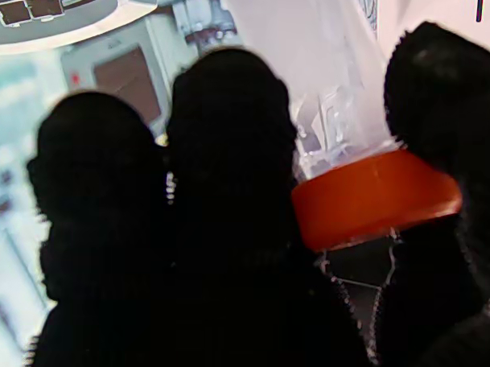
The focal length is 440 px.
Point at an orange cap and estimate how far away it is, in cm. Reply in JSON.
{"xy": [385, 192], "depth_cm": 9.0}
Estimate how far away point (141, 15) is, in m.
0.96
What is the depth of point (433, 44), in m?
0.09
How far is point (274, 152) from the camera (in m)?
0.09
